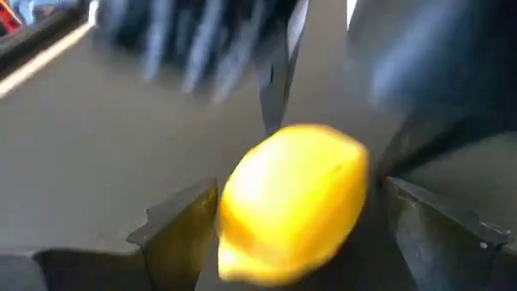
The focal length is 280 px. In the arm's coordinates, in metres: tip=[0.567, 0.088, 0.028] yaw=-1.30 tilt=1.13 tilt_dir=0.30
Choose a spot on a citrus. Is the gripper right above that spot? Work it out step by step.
Citrus: at (291, 200)
Going straight down, the gripper lands at: (302, 187)
Offset right in the picture: about -0.005 m
Offset up in the picture: about -0.016 m
Picture right, in the arm's axes = (cos(yaw), sin(yaw)) = (cos(-1.30), sin(-1.30)) = (0.267, -0.964)
Picture up, in the arm's axes = (-sin(yaw), cos(yaw)) = (0.964, 0.267)
Move = offset right * picture right + offset up * picture up = -0.005 * (0.267, -0.964) + (-0.016) * (0.964, 0.267) = (-0.017, 0.001) m
New position = tip + move = (0.567, 0.088) + (-0.017, 0.001) = (0.550, 0.089) m
Distance to move = sqrt((-0.017)^2 + 0.001^2) = 0.017 m
Lined up (within 0.02 m)? 0.017 < 0.02, so yes
